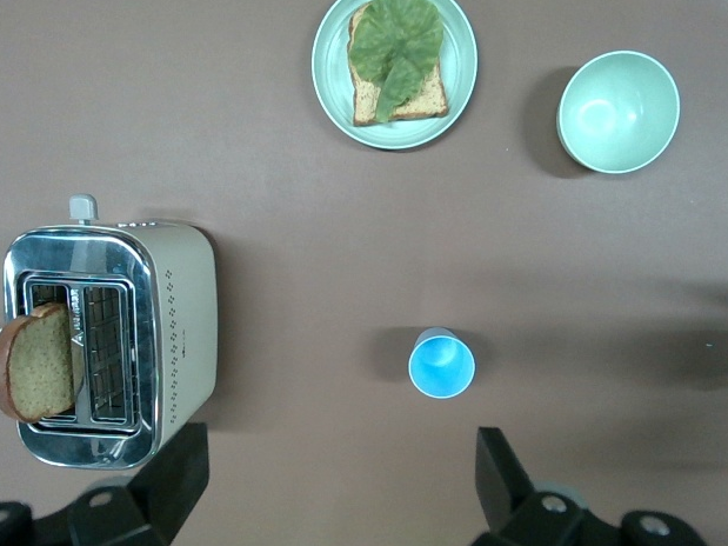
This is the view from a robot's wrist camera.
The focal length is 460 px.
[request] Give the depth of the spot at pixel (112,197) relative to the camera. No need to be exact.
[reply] 61 centimeters.
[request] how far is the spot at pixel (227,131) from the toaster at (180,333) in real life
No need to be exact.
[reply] 26 centimeters.
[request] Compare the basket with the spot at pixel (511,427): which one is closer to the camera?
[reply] No basket visible.
